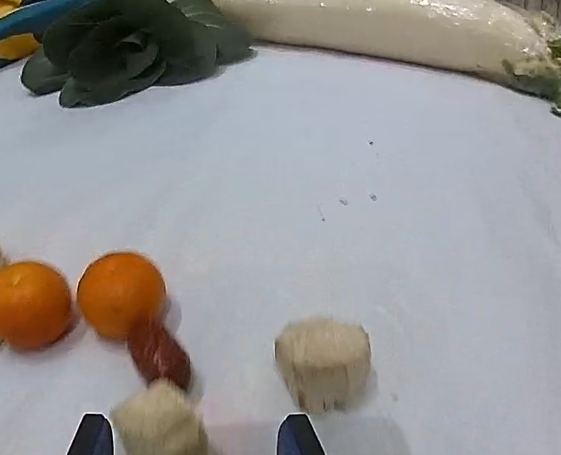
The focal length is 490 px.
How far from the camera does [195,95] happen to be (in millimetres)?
325

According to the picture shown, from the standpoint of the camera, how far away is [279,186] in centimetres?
23.8

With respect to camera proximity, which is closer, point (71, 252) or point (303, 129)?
point (71, 252)

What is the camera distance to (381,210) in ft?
0.732

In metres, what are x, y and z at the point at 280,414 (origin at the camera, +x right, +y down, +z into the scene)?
(0.001, 0.058, 0.145)

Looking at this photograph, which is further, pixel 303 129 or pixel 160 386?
pixel 303 129

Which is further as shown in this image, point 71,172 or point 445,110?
point 445,110

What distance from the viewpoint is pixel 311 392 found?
139 millimetres

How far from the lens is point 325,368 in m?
0.135

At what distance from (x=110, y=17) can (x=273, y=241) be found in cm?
22.7

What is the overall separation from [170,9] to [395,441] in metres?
0.306

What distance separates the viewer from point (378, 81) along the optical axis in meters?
0.338

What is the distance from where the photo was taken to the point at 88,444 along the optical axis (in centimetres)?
9.3

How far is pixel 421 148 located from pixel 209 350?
170mm

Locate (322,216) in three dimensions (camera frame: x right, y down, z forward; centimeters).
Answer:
(1.9, -0.5, 22.0)

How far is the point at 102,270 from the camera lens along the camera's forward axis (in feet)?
0.526

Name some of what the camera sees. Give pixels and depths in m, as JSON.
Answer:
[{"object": "pale cut chunk", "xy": [164, 441], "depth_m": 0.110}, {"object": "red date", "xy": [157, 352], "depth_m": 0.144}, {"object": "white radish", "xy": [382, 20], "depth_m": 0.347}]

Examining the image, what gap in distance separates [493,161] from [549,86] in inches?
5.02
